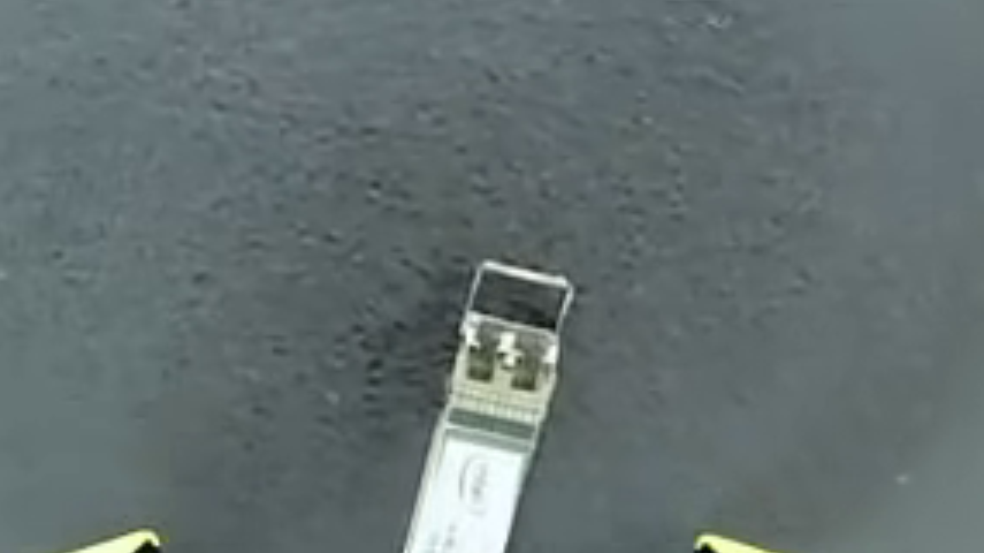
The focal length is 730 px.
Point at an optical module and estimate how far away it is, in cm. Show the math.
Pixel: (478, 478)
Edge pixels: (425, 459), (522, 483)
Apparent size = √((522 - 425)² + (483 - 459)²) = 100 px
Physical size ≈ 1.5 cm
Distance = focal length × physical size / apparent size = 730 × 1.5 / 100 = 10.9 cm
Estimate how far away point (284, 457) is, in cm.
11.1
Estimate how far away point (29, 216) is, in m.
0.11
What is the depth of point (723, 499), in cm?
11.2
